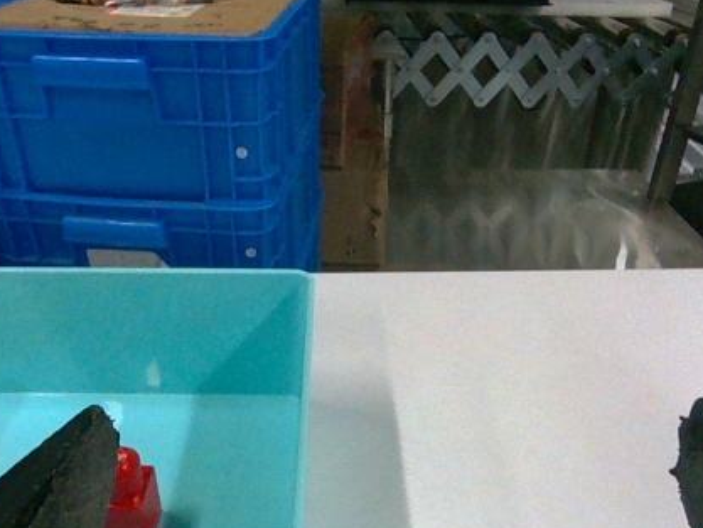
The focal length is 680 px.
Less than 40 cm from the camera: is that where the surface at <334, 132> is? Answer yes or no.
no
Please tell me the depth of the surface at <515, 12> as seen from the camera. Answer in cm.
153.2 cm
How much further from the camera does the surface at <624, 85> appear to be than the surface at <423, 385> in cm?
103.6 cm
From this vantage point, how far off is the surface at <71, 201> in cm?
66.4 cm
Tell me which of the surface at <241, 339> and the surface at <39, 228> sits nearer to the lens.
the surface at <241, 339>
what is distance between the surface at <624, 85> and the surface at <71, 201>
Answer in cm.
129.9 cm
